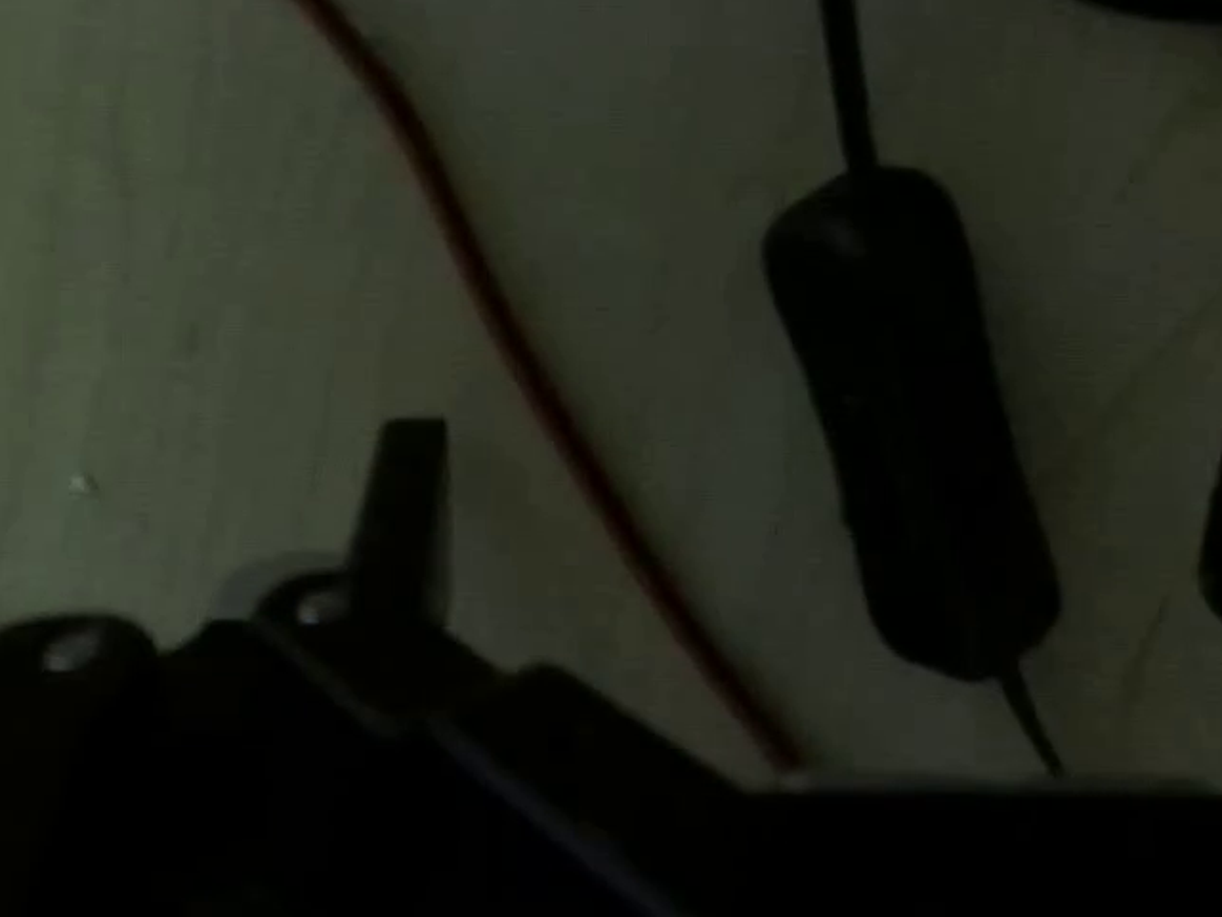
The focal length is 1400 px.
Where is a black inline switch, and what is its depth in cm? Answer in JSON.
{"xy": [913, 421], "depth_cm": 15.3}
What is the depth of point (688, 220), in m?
0.162
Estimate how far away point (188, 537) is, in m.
0.162
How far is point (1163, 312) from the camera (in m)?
0.173
